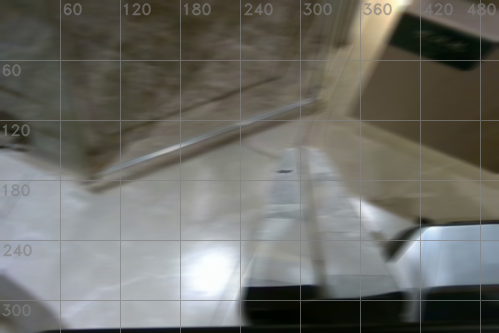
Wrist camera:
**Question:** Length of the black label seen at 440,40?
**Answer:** 9.4 centimeters

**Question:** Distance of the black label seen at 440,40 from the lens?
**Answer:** 30.1 centimeters

